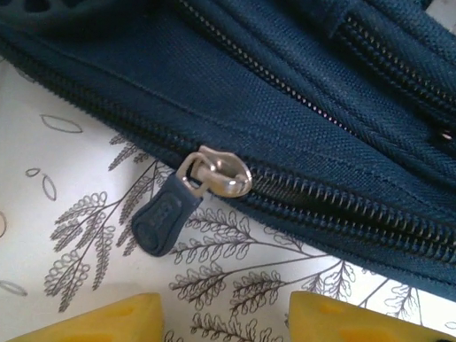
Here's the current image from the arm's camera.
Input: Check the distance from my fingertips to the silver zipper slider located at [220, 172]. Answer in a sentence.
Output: The straight-line distance between the gripper tips and the silver zipper slider located at [220, 172] is 4.0 cm.
